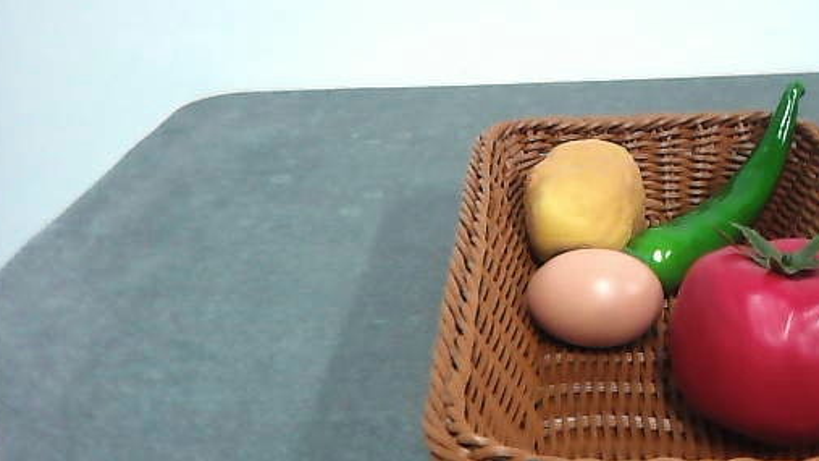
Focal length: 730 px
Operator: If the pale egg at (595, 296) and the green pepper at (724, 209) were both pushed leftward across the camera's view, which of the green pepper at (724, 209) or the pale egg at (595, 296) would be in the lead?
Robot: The pale egg.
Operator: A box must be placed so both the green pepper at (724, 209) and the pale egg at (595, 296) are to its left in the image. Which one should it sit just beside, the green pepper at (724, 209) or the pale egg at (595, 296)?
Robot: The green pepper.
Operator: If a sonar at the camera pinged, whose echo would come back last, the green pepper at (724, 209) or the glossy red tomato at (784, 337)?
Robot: The green pepper.
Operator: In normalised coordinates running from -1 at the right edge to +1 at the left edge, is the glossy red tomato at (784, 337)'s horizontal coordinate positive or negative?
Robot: Negative.
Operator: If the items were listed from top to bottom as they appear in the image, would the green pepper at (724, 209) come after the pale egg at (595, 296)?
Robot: No.
